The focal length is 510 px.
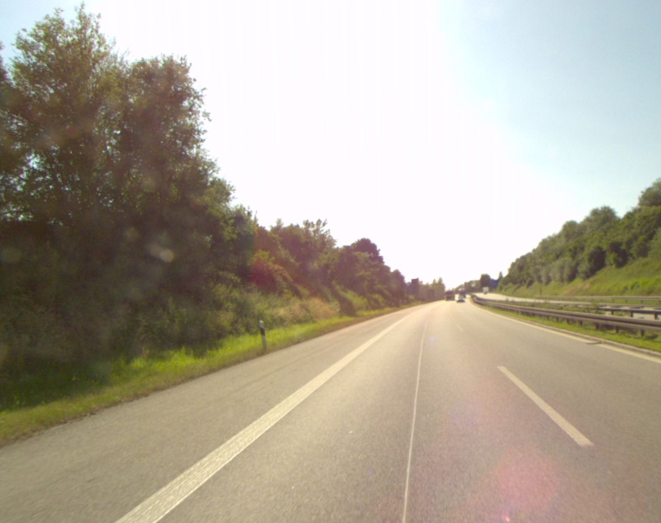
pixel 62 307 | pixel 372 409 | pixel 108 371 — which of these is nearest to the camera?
pixel 372 409

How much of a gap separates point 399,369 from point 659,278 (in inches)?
2128

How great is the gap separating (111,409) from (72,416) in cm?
53

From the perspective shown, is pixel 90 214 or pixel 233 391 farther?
pixel 90 214

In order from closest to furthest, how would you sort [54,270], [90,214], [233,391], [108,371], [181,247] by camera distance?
1. [233,391]
2. [108,371]
3. [54,270]
4. [90,214]
5. [181,247]

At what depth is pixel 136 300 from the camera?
18.6 metres

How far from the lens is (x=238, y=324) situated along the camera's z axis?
25122 millimetres

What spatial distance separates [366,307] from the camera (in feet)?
202

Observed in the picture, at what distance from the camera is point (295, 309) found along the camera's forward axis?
34.5 meters

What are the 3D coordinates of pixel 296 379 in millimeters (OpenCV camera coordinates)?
(-637, 2537, 11001)

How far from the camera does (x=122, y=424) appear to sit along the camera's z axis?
25.0 feet

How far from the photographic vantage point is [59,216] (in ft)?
79.1

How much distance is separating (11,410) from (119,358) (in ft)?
17.6

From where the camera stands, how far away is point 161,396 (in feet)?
32.6

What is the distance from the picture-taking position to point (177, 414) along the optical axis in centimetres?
807

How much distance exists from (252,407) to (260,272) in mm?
29505

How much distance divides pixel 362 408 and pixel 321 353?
8171 mm

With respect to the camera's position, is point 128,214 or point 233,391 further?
point 128,214

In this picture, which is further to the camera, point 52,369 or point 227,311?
point 227,311

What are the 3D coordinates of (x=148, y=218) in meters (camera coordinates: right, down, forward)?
(-8.35, -1.92, 26.61)

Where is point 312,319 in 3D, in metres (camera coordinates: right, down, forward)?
(-0.94, 4.25, 36.62)

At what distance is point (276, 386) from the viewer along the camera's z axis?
1008cm

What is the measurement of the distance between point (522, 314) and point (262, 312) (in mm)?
18358
